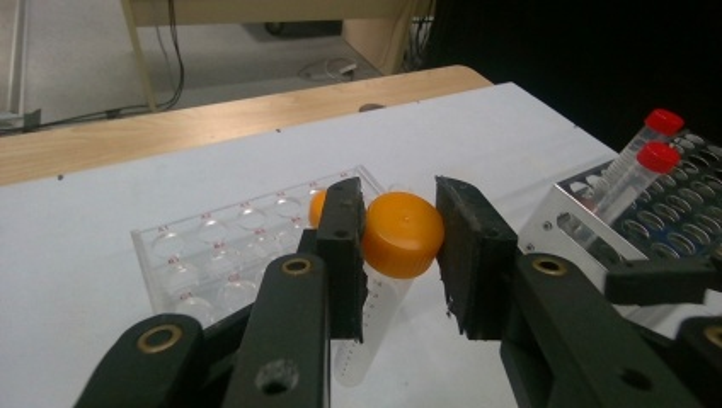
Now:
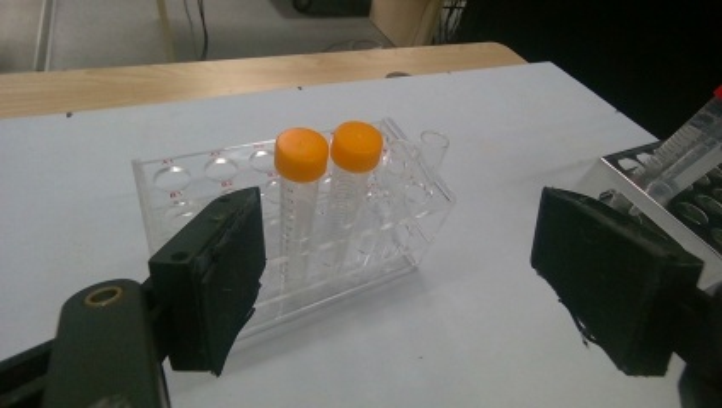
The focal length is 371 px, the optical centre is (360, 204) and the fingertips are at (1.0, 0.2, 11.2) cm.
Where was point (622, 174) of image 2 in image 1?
[572, 197]
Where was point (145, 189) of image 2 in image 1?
[145, 257]
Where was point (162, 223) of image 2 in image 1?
[163, 287]
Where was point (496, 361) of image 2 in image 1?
[474, 380]
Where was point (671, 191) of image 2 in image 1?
[616, 210]
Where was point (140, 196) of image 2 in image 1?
[141, 263]
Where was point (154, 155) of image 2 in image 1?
[148, 218]
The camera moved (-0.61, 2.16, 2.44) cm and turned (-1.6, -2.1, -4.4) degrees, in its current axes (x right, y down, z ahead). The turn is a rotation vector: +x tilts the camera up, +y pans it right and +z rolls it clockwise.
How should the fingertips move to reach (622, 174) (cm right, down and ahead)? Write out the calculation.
Same point in image 1: (572, 197)
Lens distortion: small
Corrected for the turn = (572, 197) rotated by (1.6, 2.1, 4.4) degrees = (591, 204)
Shift in x = 591 − 622 = -31 px
Pixels from centre = 591 − 360 = 231 px
Depth = (focal length × move right − pixels from centre × move ahead) / shift = (371 × (-0.61) − 231 × 2.44) / (-31) = (-226.31 − 563.64) / (-31) = -789.95 / (-31) = 25.5 cm
Right of the camera ≈ 18.2 cm
Down from the camera ≈ -2.1 cm
From the fingertips = (right, down, depth) − fingertips = (18.2, -2.1, 25.5) − (1.0, 0.2, 11.2) = (17.2, -2.3, 14.3) cm
If I closed now, would that point be between the fingertips? no
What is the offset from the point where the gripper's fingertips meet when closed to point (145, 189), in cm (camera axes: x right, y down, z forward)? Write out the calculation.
Same point in image 1: (145, 257)
Lens distortion: small
Corrected for the turn = (145, 257) rotated by (1.6, 2.1, 4.4) degrees = (160, 230)
Shift in y = 230 − 189 = 41 px
Pixels from centre = 230 − 204 = 26 px
Depth = (focal length × move down − pixels from centre × move ahead) / shift = (371 × 2.16 − 26 × 2.44) / 41 = (801.36 − 63.44) / 41 = 737.92 / 41 = 18.0 cm
Right of the camera = (x − centre x) × depth / focal length = (145 − 360) × 18.0 / 371 = -10.4 cm
Down from the camera = (y − centre y) × depth / focal length = (189 − 204) × 18.0 / 371 = -0.7 cm
From the fingertips = (right, down, depth) − fingertips = (-10.4, -0.7, 18.0) − (1.0, 0.2, 11.2) = (-11.4, -0.9, 6.8) cm
If I closed now, would that point be between the fingertips? no
